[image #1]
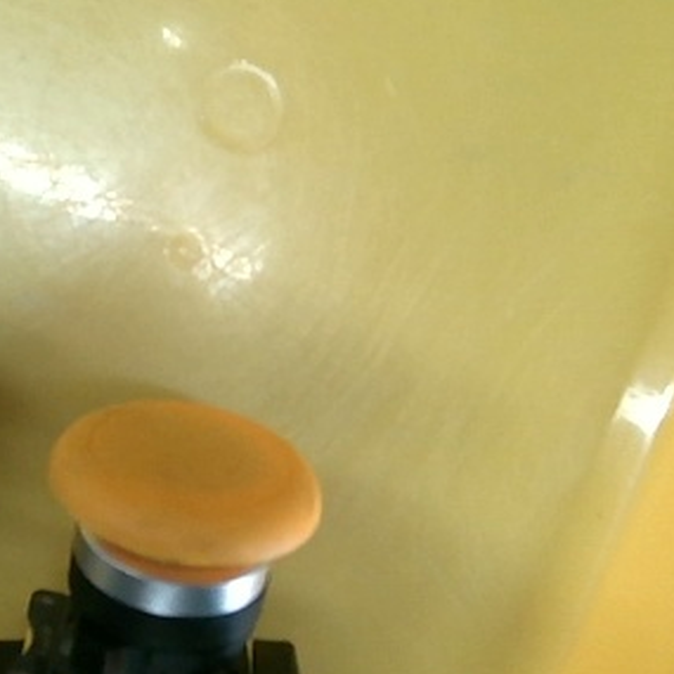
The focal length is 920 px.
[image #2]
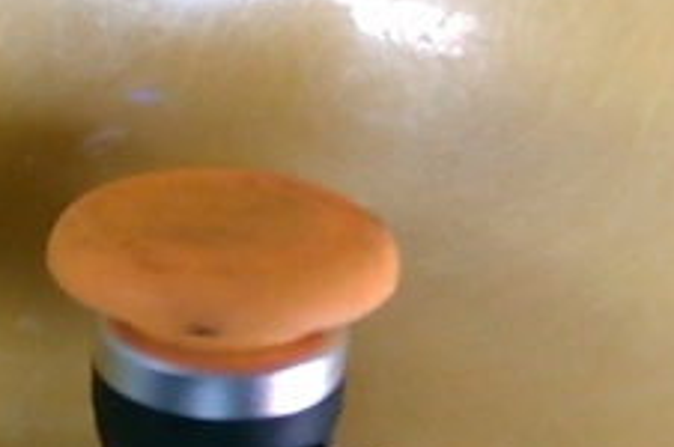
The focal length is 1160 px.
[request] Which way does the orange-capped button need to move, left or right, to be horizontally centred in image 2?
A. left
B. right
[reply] B
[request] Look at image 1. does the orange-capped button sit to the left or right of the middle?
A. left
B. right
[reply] A
